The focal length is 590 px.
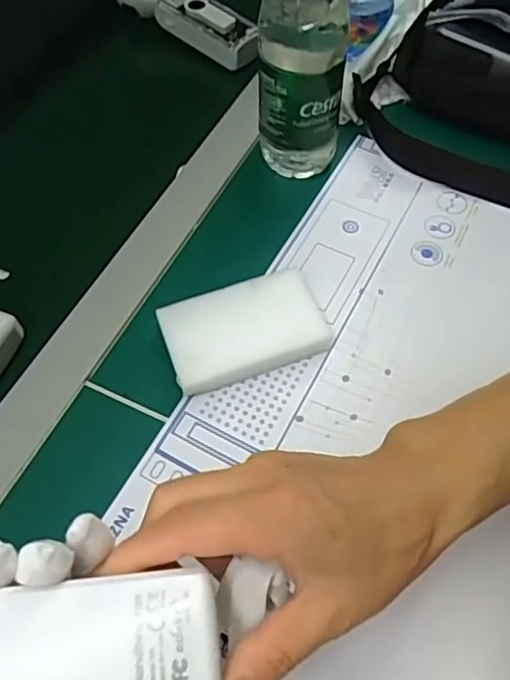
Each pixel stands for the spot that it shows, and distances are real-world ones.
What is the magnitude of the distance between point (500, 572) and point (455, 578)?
0.89 inches

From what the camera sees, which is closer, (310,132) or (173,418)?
(173,418)

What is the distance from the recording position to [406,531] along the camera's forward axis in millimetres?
236

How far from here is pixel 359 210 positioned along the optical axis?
45.5cm

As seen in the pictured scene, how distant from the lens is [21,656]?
7.87 inches

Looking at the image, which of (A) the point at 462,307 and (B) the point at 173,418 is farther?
(A) the point at 462,307

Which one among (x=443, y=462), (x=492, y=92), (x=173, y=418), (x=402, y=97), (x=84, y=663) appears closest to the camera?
(x=84, y=663)

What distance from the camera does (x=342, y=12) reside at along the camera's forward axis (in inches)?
15.44

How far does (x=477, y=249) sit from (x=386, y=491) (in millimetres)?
256

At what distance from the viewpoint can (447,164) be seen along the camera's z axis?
0.454 metres

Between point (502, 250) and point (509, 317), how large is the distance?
0.059m

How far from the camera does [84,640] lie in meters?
0.206

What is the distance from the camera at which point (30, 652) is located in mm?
201

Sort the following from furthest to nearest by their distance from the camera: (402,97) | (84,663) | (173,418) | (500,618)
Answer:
(402,97) > (173,418) > (500,618) > (84,663)

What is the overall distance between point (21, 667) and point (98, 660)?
0.024m

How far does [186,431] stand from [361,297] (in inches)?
5.99

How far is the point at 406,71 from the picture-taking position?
48.9 cm

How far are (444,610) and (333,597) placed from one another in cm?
10.9

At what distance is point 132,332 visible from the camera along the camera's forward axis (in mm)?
403

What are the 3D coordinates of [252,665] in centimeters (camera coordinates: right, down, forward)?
(-0.1, 11.6, 21.7)

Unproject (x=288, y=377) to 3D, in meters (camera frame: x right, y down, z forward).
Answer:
(0.022, 0.024, 0.383)

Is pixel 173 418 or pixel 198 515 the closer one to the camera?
pixel 198 515

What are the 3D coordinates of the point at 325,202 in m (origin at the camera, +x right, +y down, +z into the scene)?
(0.055, -0.108, 0.457)
